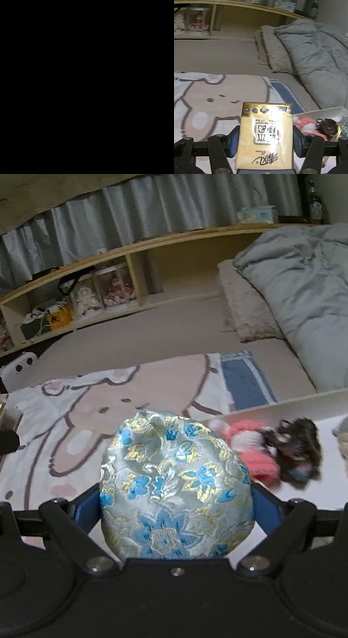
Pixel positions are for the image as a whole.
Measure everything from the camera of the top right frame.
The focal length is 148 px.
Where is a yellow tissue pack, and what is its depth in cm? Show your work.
Pixel: (265, 136)
Opposite edges: (239, 135), (293, 136)
Size in pixels = √((293 − 239)² + (136 − 135)²) = 54 px
Real size ≈ 4.7 cm
Distance from the camera = focal length × real size ÷ size in pixels = 148 × 4.7 ÷ 54 = 12.9 cm
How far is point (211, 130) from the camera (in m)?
0.369
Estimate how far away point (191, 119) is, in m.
0.377
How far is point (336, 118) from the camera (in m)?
0.525
